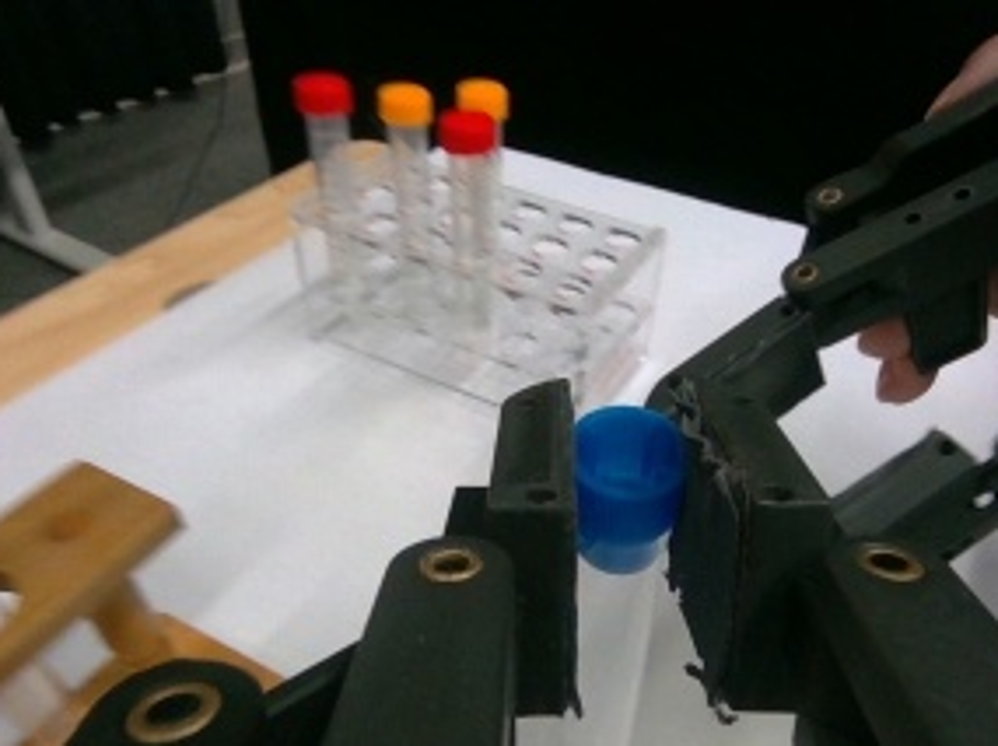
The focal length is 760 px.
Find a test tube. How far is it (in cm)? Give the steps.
Position in the image: (320, 85)
Edges: (322, 71), (330, 270)
Apparent size = sqrt((330 - 322)^2 + (270 - 71)^2) = 199 px
True size: about 8.8 cm
Distance = focal length * true size / apparent size = 760 * 8.8 / 199 = 33.6 cm
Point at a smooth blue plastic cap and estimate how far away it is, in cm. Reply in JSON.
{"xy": [628, 439], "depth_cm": 8.9}
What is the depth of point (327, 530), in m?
0.298
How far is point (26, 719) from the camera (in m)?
0.193
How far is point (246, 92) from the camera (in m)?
2.351
